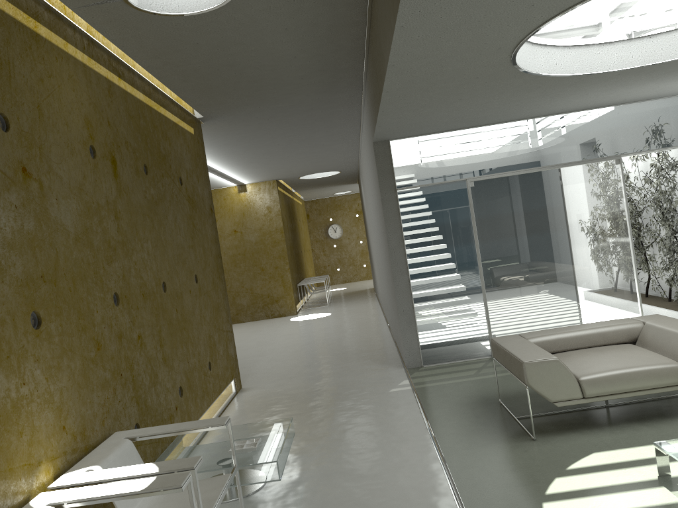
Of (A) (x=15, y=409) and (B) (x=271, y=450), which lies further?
(B) (x=271, y=450)

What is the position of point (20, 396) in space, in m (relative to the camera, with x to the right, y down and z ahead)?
(-1.48, 0.66, 2.73)

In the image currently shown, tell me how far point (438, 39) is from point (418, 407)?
329 centimetres

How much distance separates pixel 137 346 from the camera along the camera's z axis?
4.18m

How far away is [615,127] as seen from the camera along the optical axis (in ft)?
22.3

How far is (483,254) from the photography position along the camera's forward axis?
6.85 meters

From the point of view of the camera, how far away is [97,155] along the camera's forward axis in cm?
400

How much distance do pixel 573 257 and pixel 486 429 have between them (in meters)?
3.07

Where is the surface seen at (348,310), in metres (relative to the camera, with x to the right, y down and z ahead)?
(0.22, 1.30, 13.49)

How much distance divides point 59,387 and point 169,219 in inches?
99.0

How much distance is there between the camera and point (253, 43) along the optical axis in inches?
187

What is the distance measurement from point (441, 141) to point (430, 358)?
2564 mm

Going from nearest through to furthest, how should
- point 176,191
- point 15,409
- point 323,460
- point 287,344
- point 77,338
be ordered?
point 15,409 → point 77,338 → point 323,460 → point 176,191 → point 287,344

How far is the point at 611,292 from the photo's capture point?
268 inches

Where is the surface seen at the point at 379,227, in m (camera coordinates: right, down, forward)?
(0.58, -0.38, 8.34)

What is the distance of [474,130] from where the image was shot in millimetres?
6854

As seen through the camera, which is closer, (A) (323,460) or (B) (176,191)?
(A) (323,460)

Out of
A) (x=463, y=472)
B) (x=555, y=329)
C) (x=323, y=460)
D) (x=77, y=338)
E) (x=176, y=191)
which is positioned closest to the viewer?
(x=77, y=338)

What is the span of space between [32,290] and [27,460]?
82 centimetres

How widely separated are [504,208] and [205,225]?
3.45 meters

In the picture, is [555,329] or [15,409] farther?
[555,329]

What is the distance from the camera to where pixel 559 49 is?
4.83m

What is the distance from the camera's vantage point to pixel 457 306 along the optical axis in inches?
272
